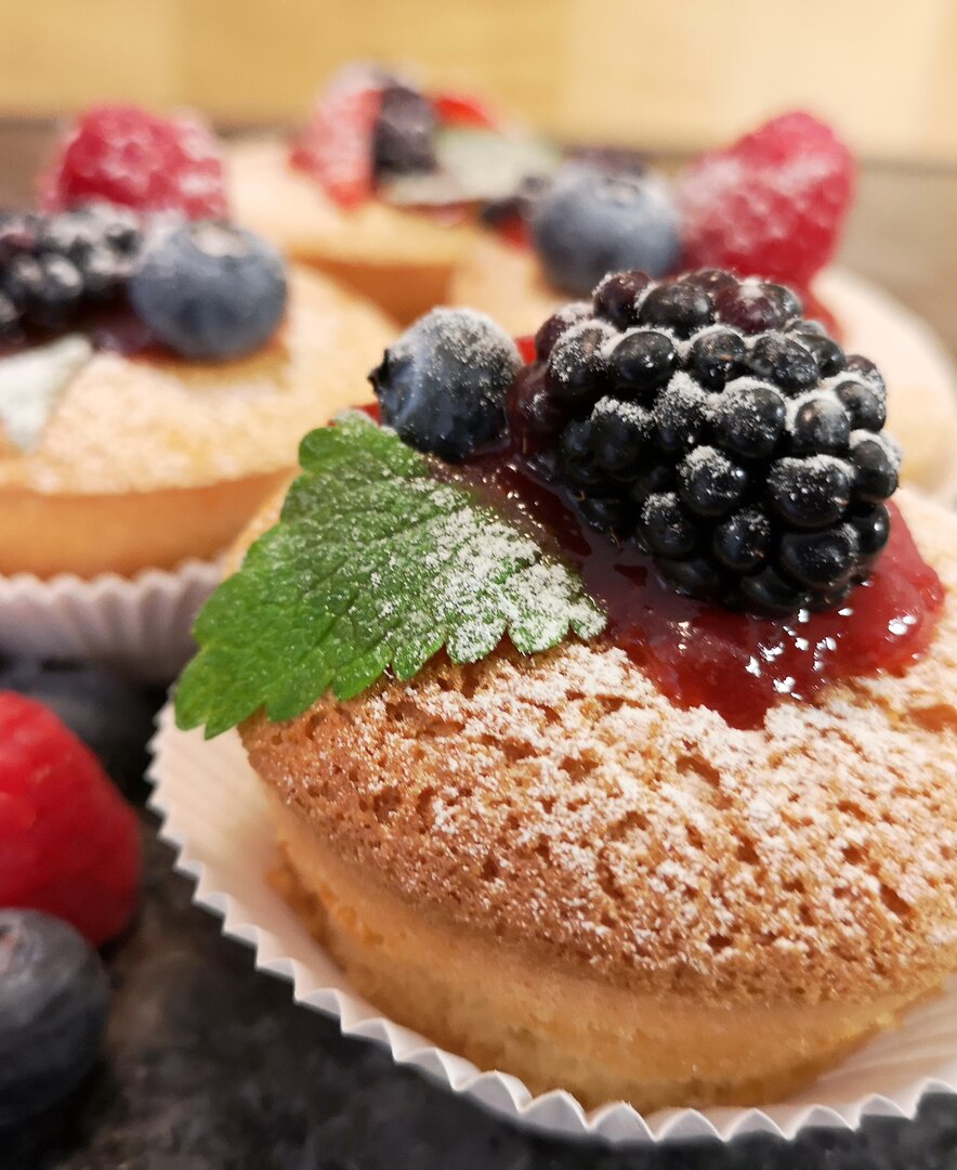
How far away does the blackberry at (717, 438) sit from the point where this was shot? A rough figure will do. approximately 0.12m
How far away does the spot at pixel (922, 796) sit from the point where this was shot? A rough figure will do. approximately 0.12m
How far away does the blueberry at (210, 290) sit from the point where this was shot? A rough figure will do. approximately 0.15m
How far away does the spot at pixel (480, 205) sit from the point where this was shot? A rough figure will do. approximately 0.20m
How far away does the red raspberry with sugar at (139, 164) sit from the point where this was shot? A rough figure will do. approximately 0.17m
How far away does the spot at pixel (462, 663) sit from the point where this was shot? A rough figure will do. approximately 0.12m
